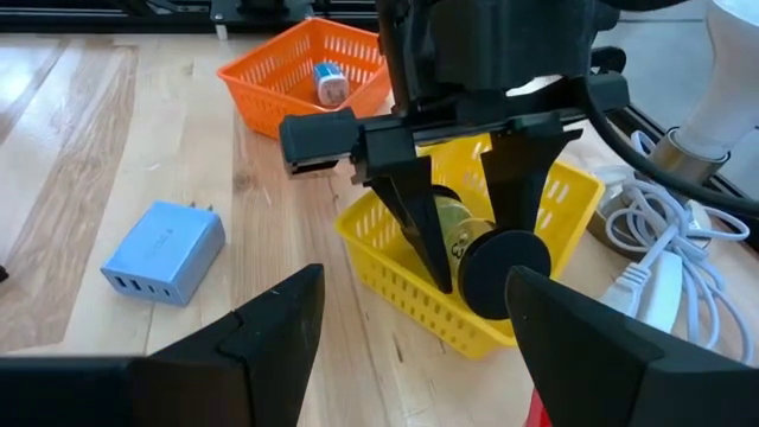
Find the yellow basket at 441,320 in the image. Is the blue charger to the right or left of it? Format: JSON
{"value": "left"}
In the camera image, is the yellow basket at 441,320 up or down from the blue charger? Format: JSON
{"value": "down"}
